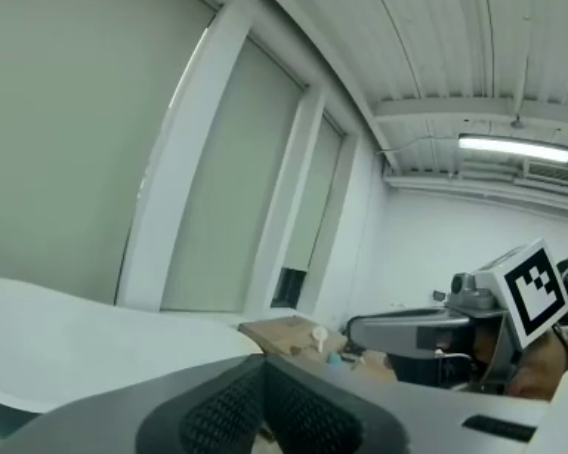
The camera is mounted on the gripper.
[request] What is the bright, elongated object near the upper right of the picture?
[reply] It is a lit ceiling light fixture.
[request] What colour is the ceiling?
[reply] The ceiling is white.
[request] Work out how far the spot located at <68, 343> is from the camera's viewpoint. Round it.
[reply] 60 centimeters.
[request] In this image, which is closer: point <83, 218> or point <403, 111>?
[reply] Point <83, 218>.
[request] What is the depth value of point <221, 206>? Round it.
[reply] 154 centimeters.
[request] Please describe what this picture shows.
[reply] The picture shows a tilted view of a white-walled room with tall covered windows, a ceiling light, dark gripper fingers at the bottom edge, and a device bearing a black-and-white square marker at the right beside some cluttered items.
